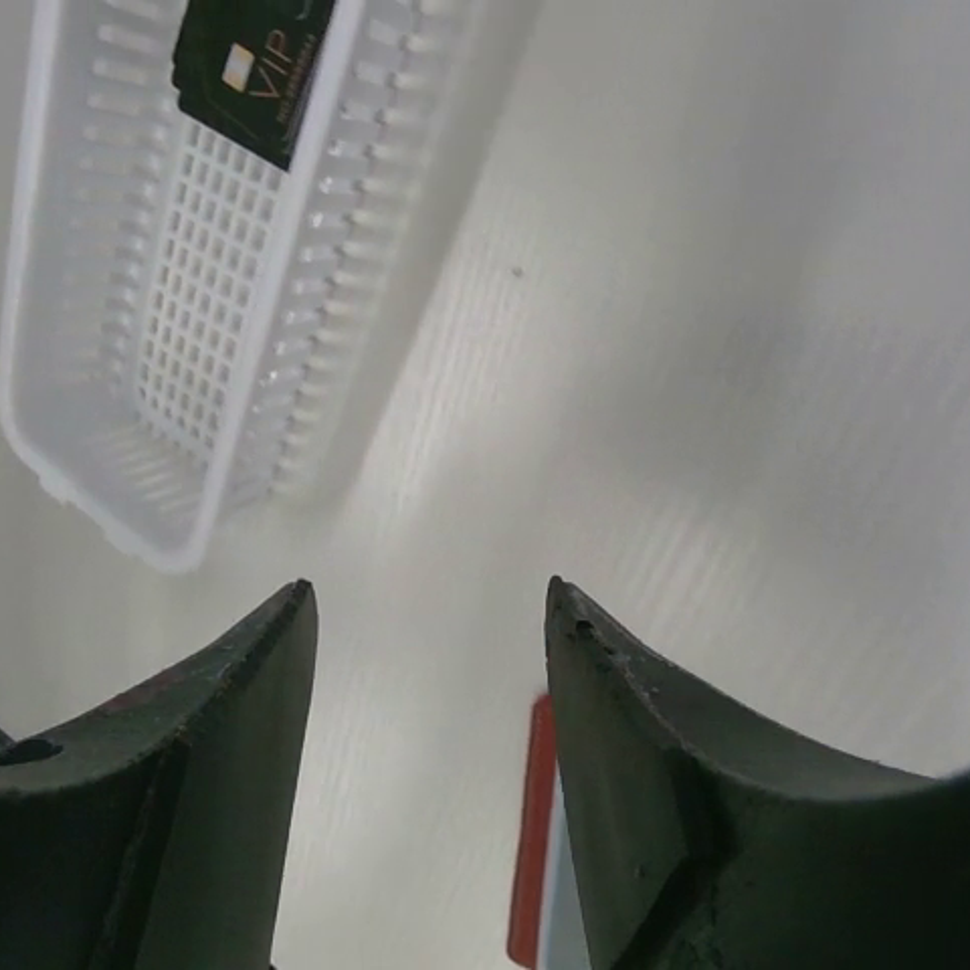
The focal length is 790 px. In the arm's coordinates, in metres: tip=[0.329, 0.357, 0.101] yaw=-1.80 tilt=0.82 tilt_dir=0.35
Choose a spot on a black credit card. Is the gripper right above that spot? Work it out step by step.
Black credit card: at (245, 55)
Going straight down, the gripper lands at: (583, 511)
Gap right in the picture ≈ -0.102 m
Gap up in the picture ≈ 0.126 m
Picture right, in the arm's axes = (cos(yaw), sin(yaw)) = (cos(-1.80), sin(-1.80)) = (-0.227, -0.974)
Picture up, in the arm's axes = (-sin(yaw), cos(yaw)) = (0.974, -0.227)
Move = gap right × picture right + gap up × picture up = -0.102 × (-0.227, -0.974) + 0.126 × (0.974, -0.227) = (0.146, 0.071) m
New position = tip + move = (0.329, 0.357) + (0.146, 0.071) = (0.475, 0.428) m
Distance to move = √(0.146² + 0.071²) = 0.162 m
Lined up (within 0.02 m)? 0.162 ≥ 0.02, so no
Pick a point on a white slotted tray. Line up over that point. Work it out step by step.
White slotted tray: at (192, 283)
Going straight down, the gripper lands at: (583, 511)
Gap right in the picture ≈ -0.140 m
Gap up in the picture ≈ 0.062 m
Picture right, in the arm's axes = (cos(yaw), sin(yaw)) = (cos(-1.80), sin(-1.80)) = (-0.227, -0.974)
Picture up, in the arm's axes = (-sin(yaw), cos(yaw)) = (0.974, -0.227)
Move = gap right × picture right + gap up × picture up = -0.140 × (-0.227, -0.974) + 0.062 × (0.974, -0.227) = (0.092, 0.122) m
New position = tip + move = (0.329, 0.357) + (0.092, 0.122) = (0.421, 0.479) m
Distance to move = √(0.092² + 0.122²) = 0.153 m
Already lined up (within 0.02 m)? 0.153 ≥ 0.02, so no
